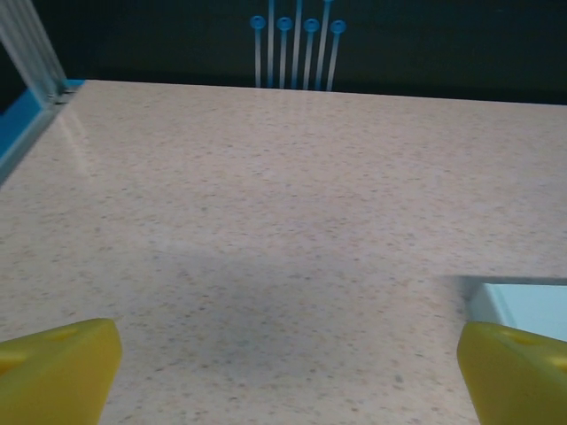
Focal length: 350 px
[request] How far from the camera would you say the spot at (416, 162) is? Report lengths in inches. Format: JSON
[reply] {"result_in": 16.6}
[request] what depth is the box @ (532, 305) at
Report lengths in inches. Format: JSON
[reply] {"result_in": 10.2}
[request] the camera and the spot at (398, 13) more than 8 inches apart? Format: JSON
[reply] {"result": true}
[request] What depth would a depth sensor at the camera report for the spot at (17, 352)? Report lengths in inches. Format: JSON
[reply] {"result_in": 2.8}
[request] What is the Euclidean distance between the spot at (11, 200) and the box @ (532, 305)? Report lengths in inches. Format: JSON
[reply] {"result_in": 19.3}
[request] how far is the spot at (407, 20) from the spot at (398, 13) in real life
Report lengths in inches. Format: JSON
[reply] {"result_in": 0.7}
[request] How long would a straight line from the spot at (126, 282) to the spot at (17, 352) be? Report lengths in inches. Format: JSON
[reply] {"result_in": 9.6}
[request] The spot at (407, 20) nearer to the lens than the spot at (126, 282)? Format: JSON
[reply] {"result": false}
